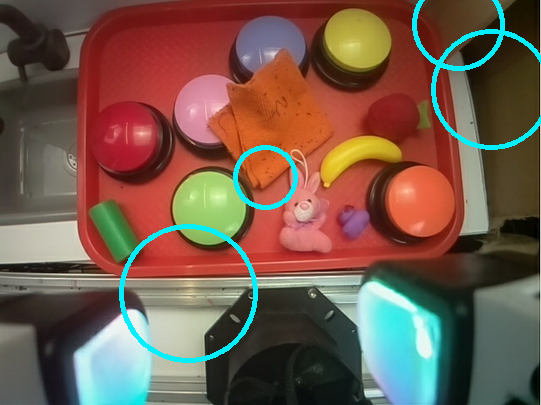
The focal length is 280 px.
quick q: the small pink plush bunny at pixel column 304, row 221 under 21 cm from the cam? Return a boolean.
False
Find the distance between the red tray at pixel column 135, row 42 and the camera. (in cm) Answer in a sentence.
From the lens, the red tray at pixel column 135, row 42 is about 31.3 cm away.
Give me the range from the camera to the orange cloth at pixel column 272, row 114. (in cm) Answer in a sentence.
The distance between the lens and the orange cloth at pixel column 272, row 114 is 26.3 cm.
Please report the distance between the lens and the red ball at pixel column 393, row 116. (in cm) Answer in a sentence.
The distance from the camera to the red ball at pixel column 393, row 116 is 27.3 cm.
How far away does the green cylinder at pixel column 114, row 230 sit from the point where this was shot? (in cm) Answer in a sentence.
The green cylinder at pixel column 114, row 230 sits 27.2 cm from the camera.
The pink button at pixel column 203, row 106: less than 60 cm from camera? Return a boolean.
True
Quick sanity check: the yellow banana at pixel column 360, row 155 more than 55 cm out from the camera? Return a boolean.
False
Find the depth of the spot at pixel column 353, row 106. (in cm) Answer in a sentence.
The distance from the camera to the spot at pixel column 353, row 106 is 30.8 cm.
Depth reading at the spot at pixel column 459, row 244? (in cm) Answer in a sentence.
The estimated depth of the spot at pixel column 459, row 244 from the camera is 31.4 cm.
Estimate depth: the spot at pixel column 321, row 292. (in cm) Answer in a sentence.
The spot at pixel column 321, row 292 appears at a camera distance of 28.2 cm.
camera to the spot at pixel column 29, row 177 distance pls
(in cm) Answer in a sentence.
Relative to the camera, the spot at pixel column 29, row 177 sits at a depth of 30.7 cm.
